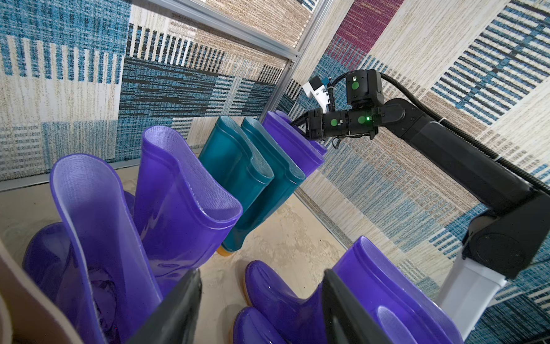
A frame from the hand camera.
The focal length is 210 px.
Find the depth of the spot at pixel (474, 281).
~36.0 centimeters.
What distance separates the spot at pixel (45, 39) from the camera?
~29.9 centimeters.
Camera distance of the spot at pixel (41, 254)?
~29.0 centimeters.
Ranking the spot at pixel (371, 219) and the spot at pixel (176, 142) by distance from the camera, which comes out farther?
The spot at pixel (371, 219).
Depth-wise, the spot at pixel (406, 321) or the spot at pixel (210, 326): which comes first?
The spot at pixel (406, 321).
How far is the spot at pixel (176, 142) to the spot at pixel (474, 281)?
~49.6 centimeters.
